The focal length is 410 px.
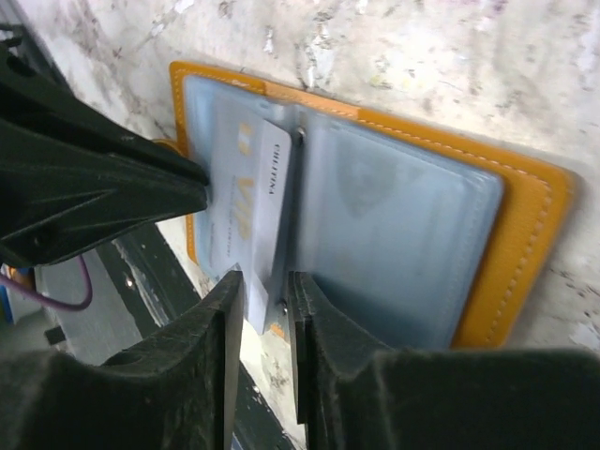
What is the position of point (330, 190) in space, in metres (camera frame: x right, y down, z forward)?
(0.009, -0.011, 0.127)

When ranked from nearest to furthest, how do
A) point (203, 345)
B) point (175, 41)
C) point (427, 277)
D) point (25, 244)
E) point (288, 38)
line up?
point (203, 345) → point (427, 277) → point (288, 38) → point (25, 244) → point (175, 41)

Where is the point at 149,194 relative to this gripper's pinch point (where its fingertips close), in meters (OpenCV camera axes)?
(-0.049, -0.032, 0.014)

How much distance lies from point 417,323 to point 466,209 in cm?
3.7

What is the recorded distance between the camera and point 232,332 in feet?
0.390

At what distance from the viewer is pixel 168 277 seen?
10.50 inches

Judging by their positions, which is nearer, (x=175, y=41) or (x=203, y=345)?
(x=203, y=345)

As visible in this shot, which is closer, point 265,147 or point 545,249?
point 545,249

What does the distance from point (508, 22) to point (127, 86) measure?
0.706 ft

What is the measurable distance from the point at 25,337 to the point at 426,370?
2457 mm

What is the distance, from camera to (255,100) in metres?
0.141

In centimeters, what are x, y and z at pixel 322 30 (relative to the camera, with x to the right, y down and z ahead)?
(0.7, -5.9, 12.4)

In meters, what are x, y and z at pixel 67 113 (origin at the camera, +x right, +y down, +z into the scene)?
(-0.086, -0.041, 0.147)

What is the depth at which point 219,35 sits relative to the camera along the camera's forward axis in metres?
0.162

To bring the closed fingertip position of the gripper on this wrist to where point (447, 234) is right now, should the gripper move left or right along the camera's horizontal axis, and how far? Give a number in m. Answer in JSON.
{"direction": "right", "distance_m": 0.048}

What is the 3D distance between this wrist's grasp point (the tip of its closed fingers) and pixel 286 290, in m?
0.018

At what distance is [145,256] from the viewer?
28.7cm

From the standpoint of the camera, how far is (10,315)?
1993mm

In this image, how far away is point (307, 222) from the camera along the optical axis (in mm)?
139

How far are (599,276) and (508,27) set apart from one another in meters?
0.056

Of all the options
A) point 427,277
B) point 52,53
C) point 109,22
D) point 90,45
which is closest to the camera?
point 427,277

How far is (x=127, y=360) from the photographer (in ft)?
0.226

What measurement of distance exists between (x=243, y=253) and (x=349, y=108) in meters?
0.075

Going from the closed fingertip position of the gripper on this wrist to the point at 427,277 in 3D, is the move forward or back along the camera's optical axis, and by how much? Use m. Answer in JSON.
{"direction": "back", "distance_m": 0.041}

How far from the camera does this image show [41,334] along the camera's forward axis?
6.596 ft

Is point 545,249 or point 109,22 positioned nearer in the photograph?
point 545,249

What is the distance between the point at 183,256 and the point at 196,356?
0.578ft
